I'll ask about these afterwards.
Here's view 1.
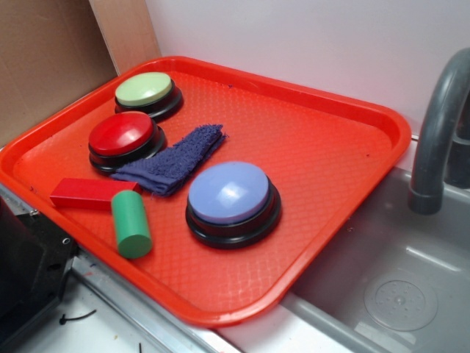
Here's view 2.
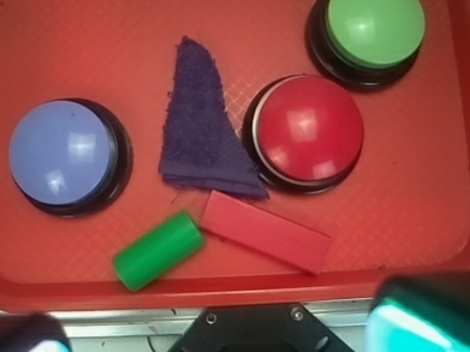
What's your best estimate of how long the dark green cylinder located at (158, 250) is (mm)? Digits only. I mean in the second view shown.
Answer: 63
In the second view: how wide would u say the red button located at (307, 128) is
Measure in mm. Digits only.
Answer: 76
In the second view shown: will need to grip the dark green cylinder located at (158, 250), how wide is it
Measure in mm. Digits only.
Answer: 29
